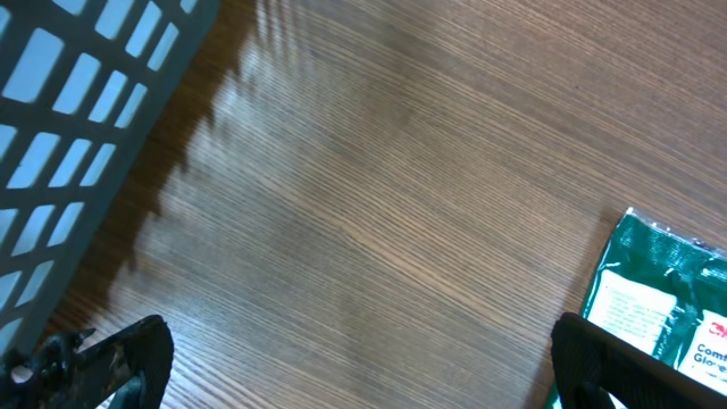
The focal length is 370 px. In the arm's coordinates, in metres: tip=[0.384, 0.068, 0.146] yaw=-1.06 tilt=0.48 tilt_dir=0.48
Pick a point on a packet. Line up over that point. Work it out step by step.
Packet: at (654, 301)
Where the gripper would land: (359, 259)
Gap right in the image ~ 0.201 m
Gap up in the image ~ -0.026 m
Image right, in the arm's axes = (cos(yaw), sin(yaw)) = (cos(-1.06), sin(-1.06)) = (0.489, -0.872)
Image up, in the arm's axes = (-sin(yaw), cos(yaw)) = (0.872, 0.489)
Move = gap right * image right + gap up * image up = 0.201 * (0.489, -0.872) + (-0.026) * (0.872, 0.489) = (0.076, -0.188) m
Target = tip + move = (0.384, 0.068) + (0.076, -0.188) = (0.460, -0.120) m
Distance to move = sqrt(0.076**2 + (-0.188)**2) = 0.203 m
Lined up before moving (within 0.02 m)? 0.203 >= 0.02, so no
